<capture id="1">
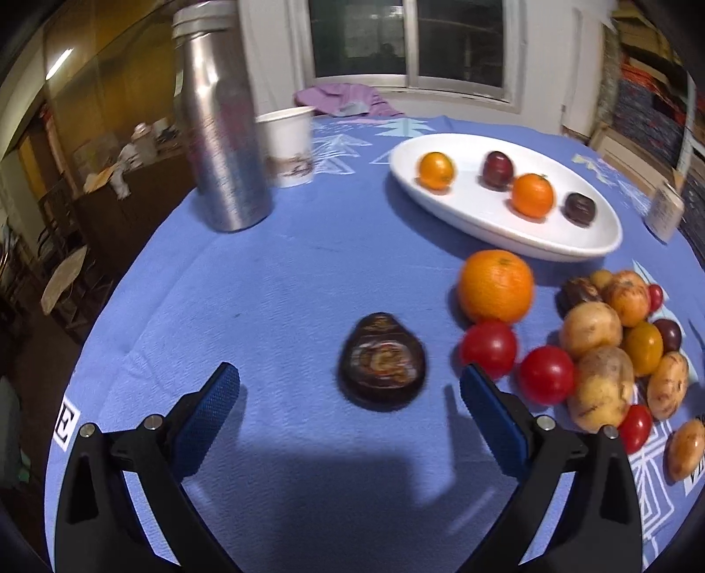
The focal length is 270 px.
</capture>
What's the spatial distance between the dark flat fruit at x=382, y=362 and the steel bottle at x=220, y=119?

8.0 inches

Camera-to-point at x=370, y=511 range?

3.4 inches

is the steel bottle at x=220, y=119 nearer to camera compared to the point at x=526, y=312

nope

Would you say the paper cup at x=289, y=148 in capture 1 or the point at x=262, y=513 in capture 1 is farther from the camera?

the paper cup at x=289, y=148 in capture 1

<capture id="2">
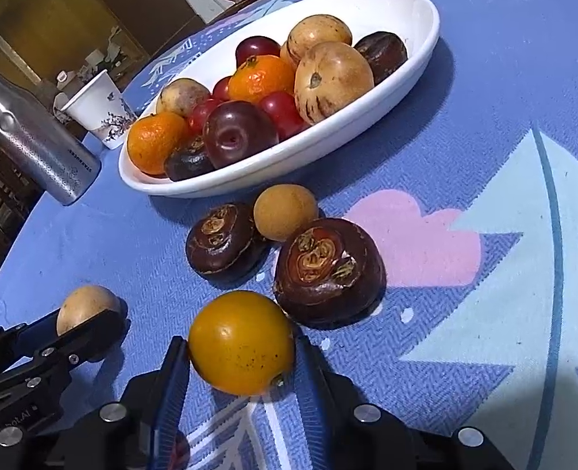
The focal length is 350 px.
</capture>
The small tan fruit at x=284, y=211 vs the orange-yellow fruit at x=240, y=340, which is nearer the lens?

the orange-yellow fruit

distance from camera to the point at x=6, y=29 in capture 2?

39.3 inches

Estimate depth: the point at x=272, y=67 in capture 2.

7.8 inches

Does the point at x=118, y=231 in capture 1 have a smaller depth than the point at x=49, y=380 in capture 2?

nope

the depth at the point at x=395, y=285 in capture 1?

6.8 inches

